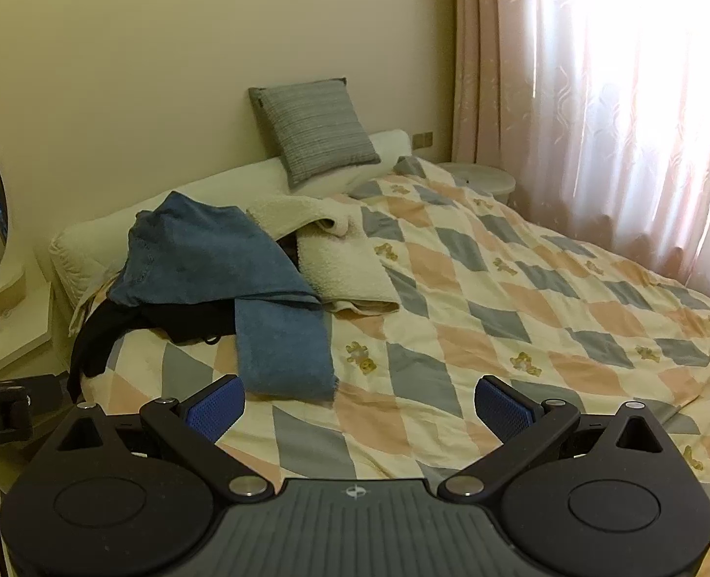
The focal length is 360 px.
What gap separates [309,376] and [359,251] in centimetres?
34.2

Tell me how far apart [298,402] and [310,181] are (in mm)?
858

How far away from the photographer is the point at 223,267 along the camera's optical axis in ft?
2.370

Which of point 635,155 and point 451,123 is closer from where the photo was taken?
point 635,155

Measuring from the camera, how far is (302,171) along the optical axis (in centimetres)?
121.6

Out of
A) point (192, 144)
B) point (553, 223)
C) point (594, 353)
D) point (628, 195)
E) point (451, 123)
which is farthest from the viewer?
point (451, 123)

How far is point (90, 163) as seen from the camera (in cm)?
89.8

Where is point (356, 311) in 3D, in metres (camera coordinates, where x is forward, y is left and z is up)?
(0.790, -0.004, -0.049)

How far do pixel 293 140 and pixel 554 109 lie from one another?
1.252 metres

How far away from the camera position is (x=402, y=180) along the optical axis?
1.300 meters

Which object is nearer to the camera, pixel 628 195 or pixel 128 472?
pixel 128 472

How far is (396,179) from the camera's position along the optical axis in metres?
1.313

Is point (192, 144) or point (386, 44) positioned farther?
point (386, 44)

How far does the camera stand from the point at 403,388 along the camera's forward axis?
689mm

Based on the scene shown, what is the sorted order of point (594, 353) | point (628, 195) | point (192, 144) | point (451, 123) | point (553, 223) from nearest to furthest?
1. point (594, 353)
2. point (192, 144)
3. point (628, 195)
4. point (553, 223)
5. point (451, 123)

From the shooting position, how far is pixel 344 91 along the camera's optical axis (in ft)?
4.391

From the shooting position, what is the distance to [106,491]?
46mm

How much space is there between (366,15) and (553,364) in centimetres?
156.5

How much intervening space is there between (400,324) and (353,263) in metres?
0.172

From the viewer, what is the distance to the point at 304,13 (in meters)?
1.144

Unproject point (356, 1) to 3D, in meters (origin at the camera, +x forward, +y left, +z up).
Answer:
(1.238, -0.003, 1.266)

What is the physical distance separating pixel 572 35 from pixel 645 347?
141.6 cm

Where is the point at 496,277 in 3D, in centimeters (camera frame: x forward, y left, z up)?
(96.0, -39.3, 3.3)
